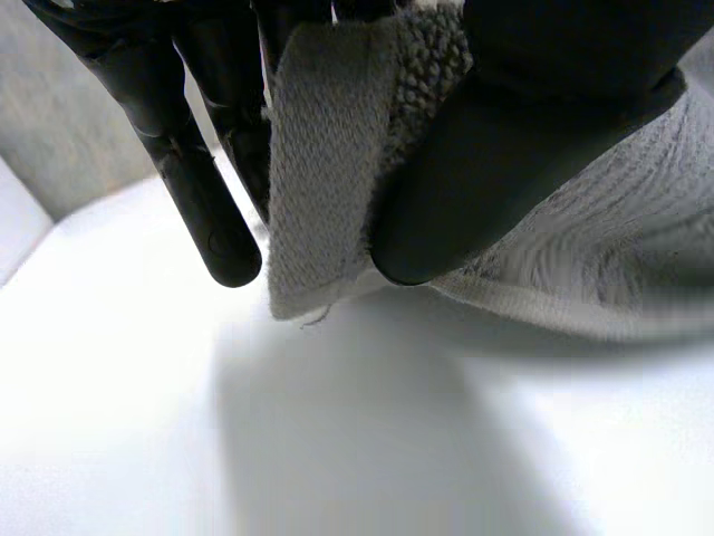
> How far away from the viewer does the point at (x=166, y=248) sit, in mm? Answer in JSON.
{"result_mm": 365}
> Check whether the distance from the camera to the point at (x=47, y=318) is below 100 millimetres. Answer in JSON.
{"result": false}
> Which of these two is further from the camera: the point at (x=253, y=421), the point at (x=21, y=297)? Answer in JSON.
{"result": "point at (x=21, y=297)"}
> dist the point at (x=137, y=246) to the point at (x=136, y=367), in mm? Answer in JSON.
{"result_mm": 182}
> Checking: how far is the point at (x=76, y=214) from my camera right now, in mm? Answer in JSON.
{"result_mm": 554}
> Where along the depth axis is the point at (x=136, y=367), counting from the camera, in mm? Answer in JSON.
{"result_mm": 241}
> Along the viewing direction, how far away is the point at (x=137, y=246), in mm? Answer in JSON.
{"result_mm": 390}
